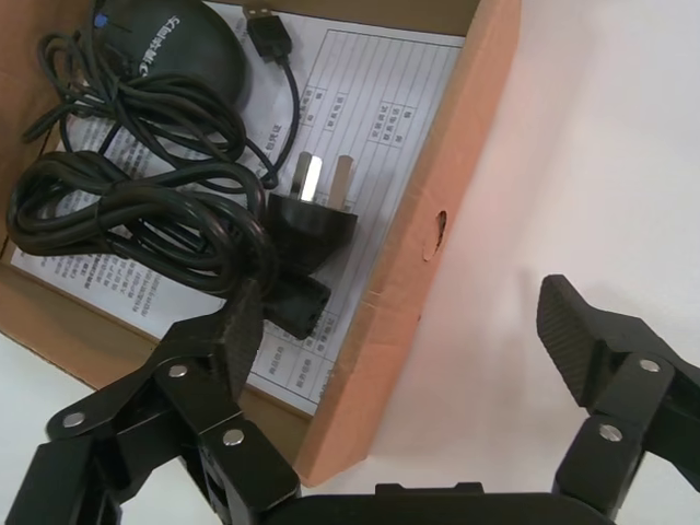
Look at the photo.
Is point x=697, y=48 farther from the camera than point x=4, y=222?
No.
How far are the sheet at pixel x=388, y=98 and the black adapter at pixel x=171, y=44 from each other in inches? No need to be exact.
3 inches.
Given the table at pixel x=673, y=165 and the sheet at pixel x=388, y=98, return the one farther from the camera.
The sheet.
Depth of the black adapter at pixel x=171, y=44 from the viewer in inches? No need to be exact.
8 inches.
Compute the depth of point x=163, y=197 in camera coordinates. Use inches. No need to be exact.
7 inches.
